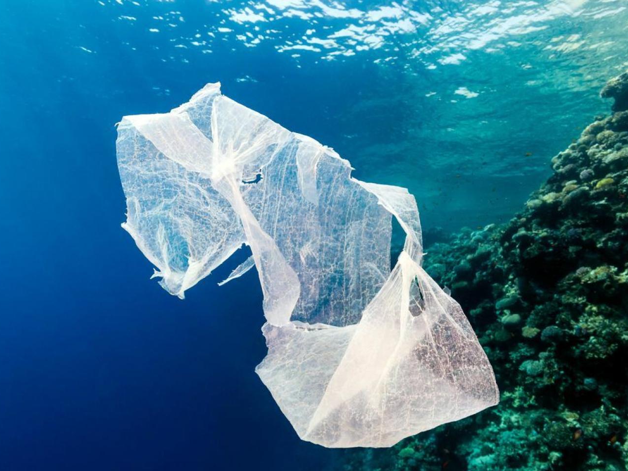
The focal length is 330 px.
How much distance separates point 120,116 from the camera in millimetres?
16318

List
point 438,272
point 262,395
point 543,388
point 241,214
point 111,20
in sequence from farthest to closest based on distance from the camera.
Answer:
point 262,395, point 111,20, point 438,272, point 543,388, point 241,214

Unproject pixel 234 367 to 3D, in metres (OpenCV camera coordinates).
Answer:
(-5.78, 9.77, 25.10)

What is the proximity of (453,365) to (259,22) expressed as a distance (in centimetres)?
1189

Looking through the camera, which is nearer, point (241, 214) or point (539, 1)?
point (241, 214)

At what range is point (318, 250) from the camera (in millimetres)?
2928

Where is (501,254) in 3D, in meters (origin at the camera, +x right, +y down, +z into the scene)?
(3.97, 0.41, 6.69)

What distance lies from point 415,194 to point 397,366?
90.8 ft

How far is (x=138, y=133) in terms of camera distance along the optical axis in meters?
2.95

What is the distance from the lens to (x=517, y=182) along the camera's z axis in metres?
28.4

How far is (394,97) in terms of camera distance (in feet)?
48.5

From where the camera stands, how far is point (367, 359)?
2223mm

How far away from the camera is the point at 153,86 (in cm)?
1376

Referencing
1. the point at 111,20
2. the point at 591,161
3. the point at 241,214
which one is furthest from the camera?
the point at 111,20

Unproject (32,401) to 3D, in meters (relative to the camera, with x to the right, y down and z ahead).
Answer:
(-19.93, 11.84, 25.34)

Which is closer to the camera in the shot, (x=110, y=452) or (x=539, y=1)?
(x=539, y=1)

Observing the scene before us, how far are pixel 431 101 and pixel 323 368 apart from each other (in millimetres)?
15607

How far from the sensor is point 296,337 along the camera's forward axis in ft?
9.03

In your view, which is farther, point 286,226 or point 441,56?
point 441,56

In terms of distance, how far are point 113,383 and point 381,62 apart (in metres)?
29.4

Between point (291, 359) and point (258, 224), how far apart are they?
111 cm

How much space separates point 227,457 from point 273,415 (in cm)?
411

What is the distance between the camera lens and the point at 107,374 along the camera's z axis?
27.3 metres
